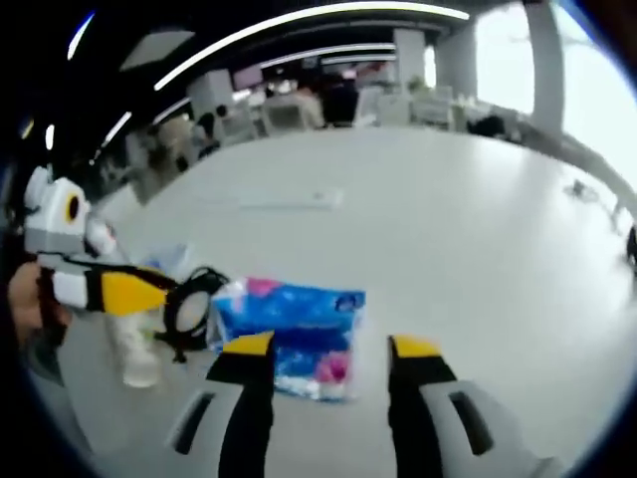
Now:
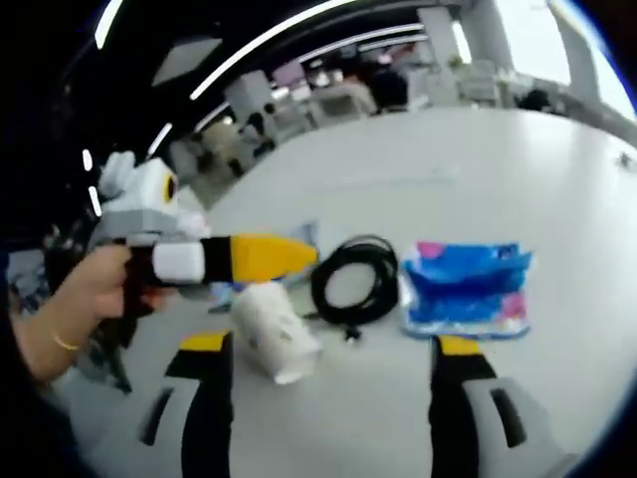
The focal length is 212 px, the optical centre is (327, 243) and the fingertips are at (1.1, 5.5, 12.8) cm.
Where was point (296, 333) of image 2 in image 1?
[136, 348]
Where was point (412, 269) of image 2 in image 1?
[226, 308]
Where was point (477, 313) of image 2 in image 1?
[302, 366]
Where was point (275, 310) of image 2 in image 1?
[125, 326]
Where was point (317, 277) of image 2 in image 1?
[171, 300]
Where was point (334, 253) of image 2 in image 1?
[187, 281]
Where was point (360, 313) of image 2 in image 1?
[191, 339]
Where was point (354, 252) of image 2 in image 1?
[204, 280]
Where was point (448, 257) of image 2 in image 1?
[278, 298]
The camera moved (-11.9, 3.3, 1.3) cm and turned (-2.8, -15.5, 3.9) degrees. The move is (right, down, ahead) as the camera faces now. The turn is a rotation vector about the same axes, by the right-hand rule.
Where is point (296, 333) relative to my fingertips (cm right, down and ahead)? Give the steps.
In image 1: (136, 348)
Lens distortion: too large to triangulate
Estimated depth ≈ 16.1 cm
Right of the camera ≈ -2.6 cm
Down from the camera ≈ 7.4 cm
Offset = (right, down, depth) - fingertips = (-2.6, 7.4, 16.1) - (1.1, 5.5, 12.8) = (-3.7, 1.9, 3.3) cm
Would the fingertips close on that exact spot? no
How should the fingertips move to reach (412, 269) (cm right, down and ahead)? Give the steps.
In image 1: (226, 308)
Lens distortion: too large to triangulate
Estimated depth ≈ 17.7 cm
Right of the camera ≈ 7.6 cm
Down from the camera ≈ 2.3 cm
Offset = (right, down, depth) - fingertips = (7.6, 2.3, 17.7) - (1.1, 5.5, 12.8) = (6.5, -3.2, 4.9) cm
Would the fingertips close on that exact spot? no
